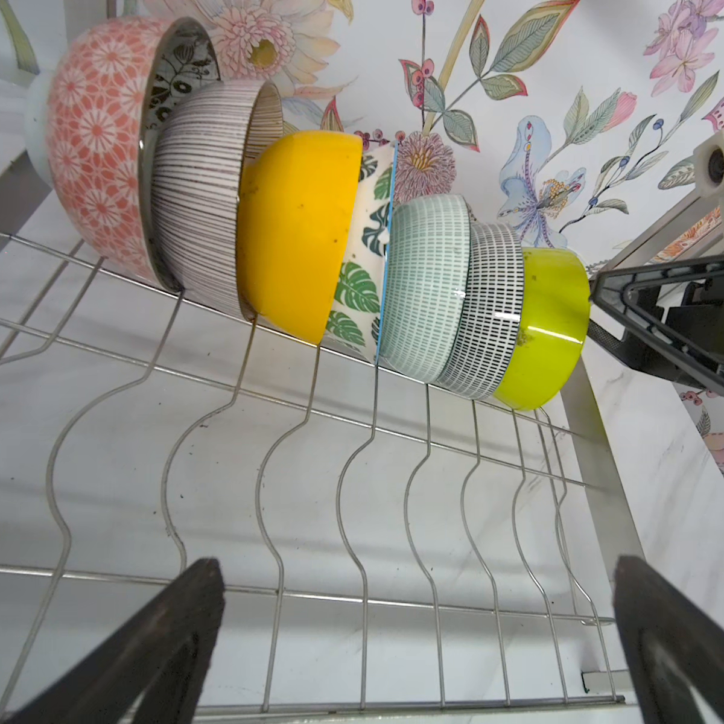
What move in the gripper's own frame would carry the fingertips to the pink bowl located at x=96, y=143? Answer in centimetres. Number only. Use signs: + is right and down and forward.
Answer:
(-12.4, -8.5, 11.0)
